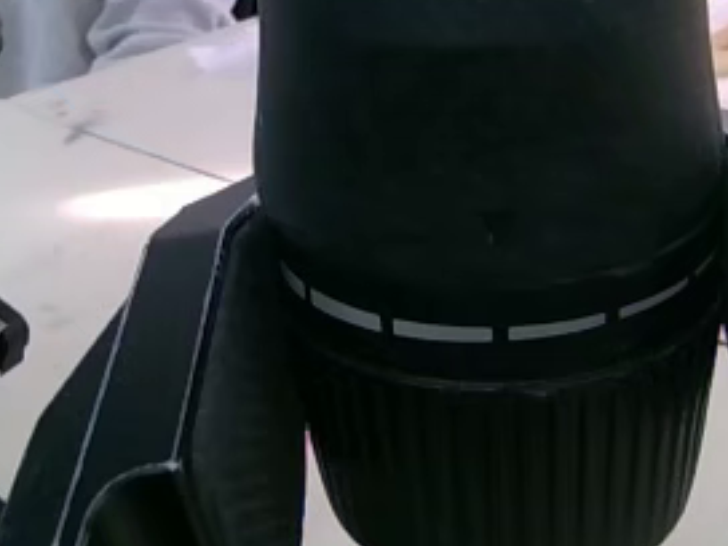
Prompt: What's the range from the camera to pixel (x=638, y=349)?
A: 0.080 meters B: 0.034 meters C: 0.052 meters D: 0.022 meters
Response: A

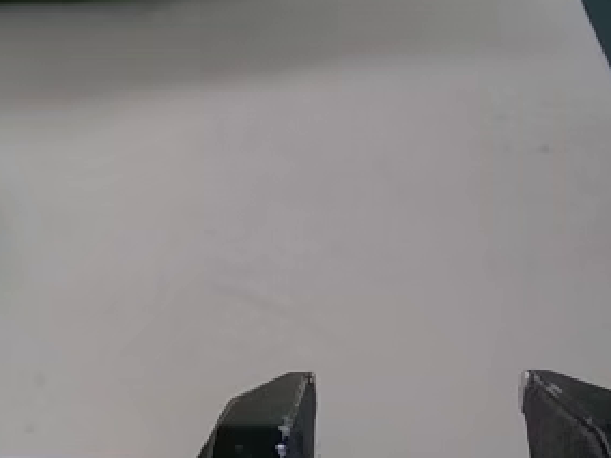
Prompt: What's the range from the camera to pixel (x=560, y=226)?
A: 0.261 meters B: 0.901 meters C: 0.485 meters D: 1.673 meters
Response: A

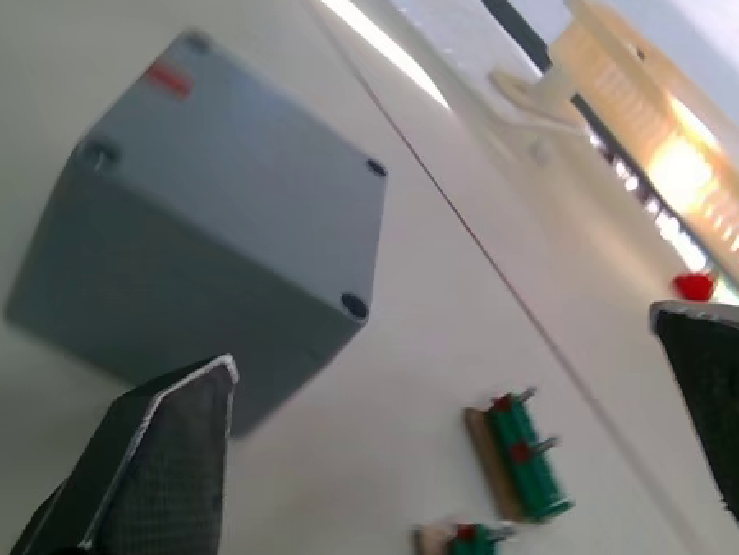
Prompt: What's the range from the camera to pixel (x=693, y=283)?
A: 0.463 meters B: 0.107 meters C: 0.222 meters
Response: A

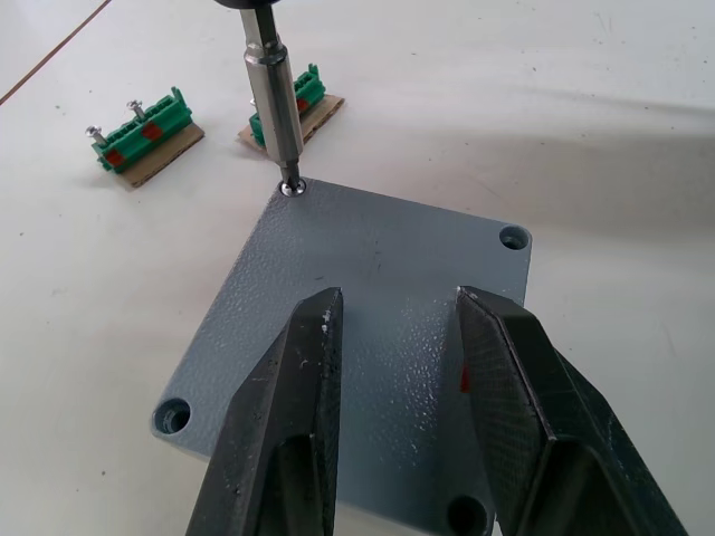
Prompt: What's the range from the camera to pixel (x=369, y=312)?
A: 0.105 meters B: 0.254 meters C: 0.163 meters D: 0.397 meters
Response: A

